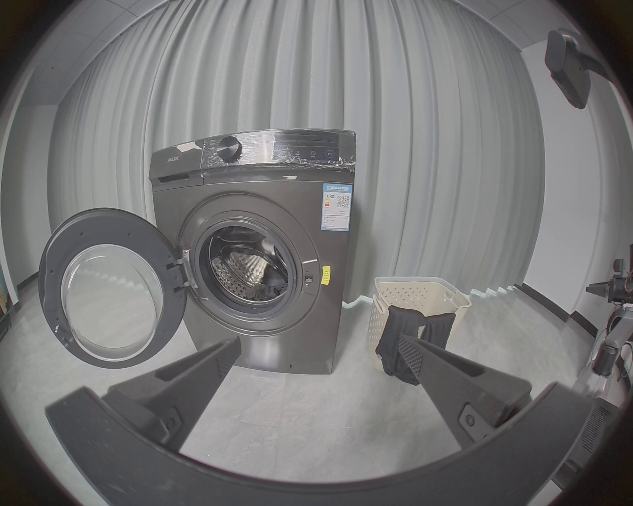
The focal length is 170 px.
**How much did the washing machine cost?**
I can't tell its price from the photo.

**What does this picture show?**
It shows a dark front-loading washing machine with its door open, next to a cream basket with black fabric hanging over its side.

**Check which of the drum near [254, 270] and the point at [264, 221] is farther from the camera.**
the drum near [254, 270]

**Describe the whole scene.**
A dark washing machine with an open round door stands in front of a pale pleated curtain, and a cream basket with black cloth draped over it sits to its right on a light floor. The two dark jaws of a gripper reach in from the bottom of the view. Some dark equipment is partly visible at the right edge.

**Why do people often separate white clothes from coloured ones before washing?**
To stop dye staining the whites.

